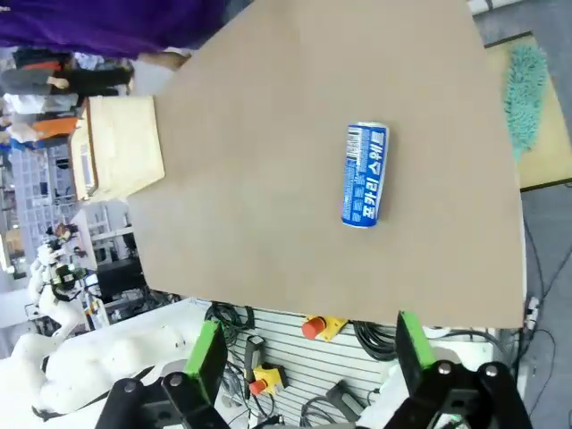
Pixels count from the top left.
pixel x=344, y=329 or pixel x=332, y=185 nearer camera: pixel x=332, y=185
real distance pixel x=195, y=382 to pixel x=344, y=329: 59 cm
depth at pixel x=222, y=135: 61 cm
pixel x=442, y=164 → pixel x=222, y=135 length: 42 cm
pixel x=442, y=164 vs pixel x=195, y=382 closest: pixel x=195, y=382
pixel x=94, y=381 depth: 72 cm
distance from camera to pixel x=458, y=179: 33 cm
